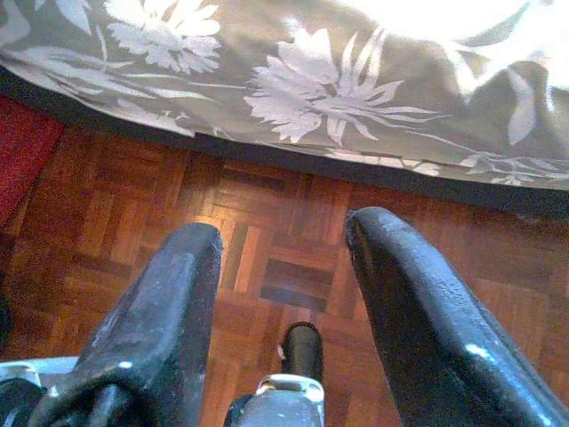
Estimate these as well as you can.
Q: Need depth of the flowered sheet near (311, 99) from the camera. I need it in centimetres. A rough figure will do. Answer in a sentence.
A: The z-distance from the camera to the flowered sheet near (311, 99) is 40 centimetres.
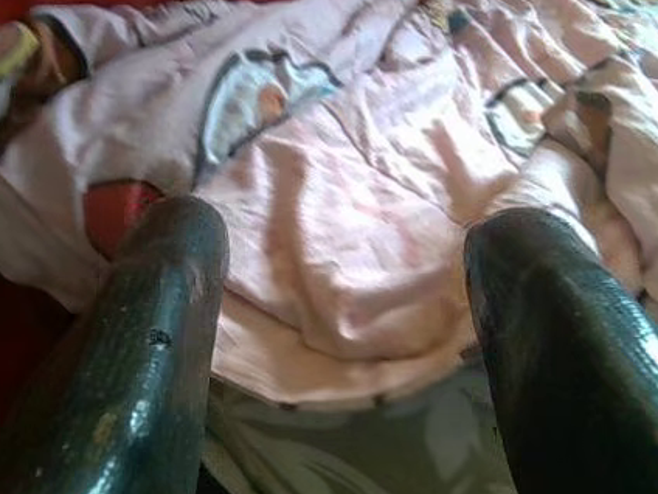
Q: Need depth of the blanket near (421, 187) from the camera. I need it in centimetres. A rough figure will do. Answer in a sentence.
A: The z-distance from the camera to the blanket near (421, 187) is 46 centimetres.
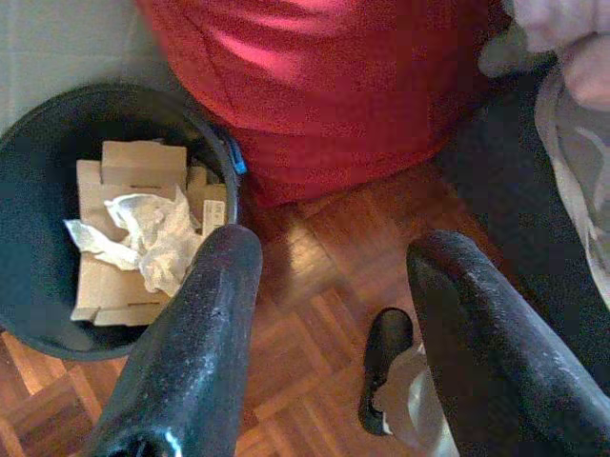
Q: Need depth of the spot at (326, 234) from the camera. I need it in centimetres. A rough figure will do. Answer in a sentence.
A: The z-distance from the camera to the spot at (326, 234) is 67 centimetres.
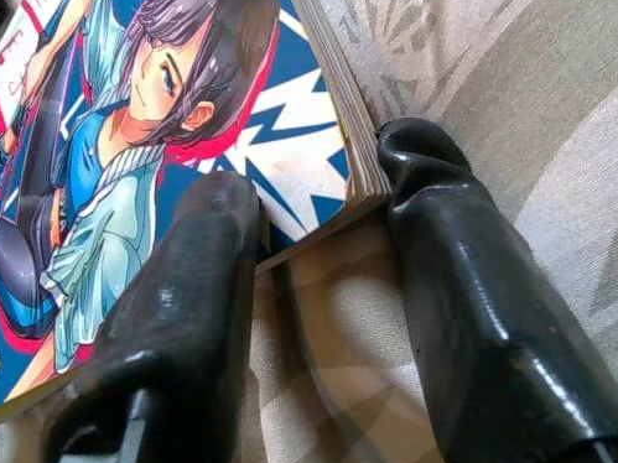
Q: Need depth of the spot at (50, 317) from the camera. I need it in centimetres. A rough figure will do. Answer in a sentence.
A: The z-distance from the camera to the spot at (50, 317) is 15 centimetres.
